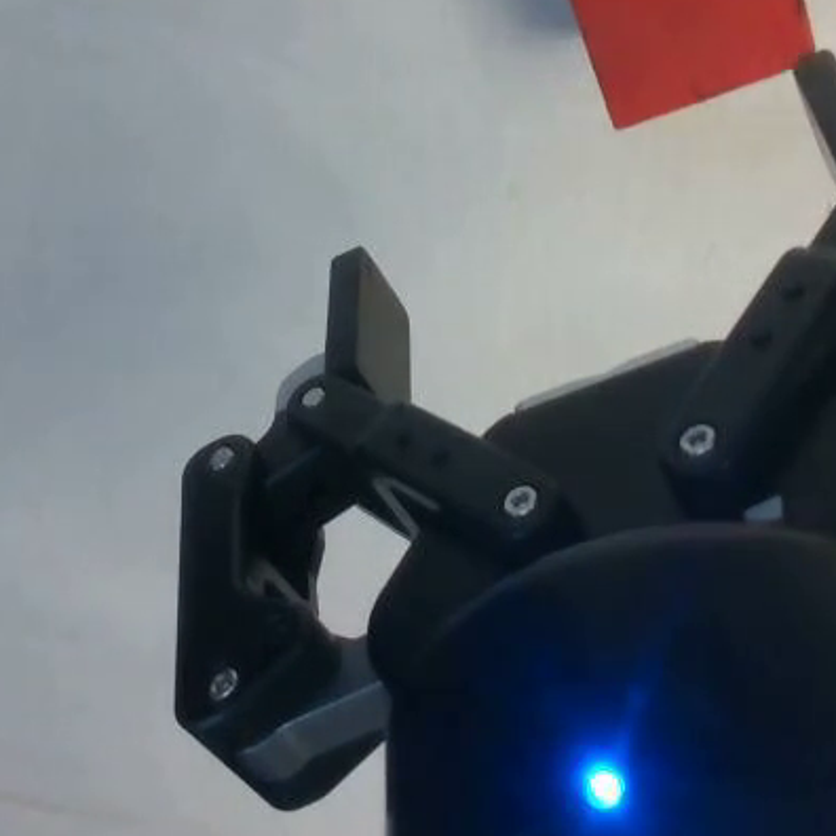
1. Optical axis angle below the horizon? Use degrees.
46
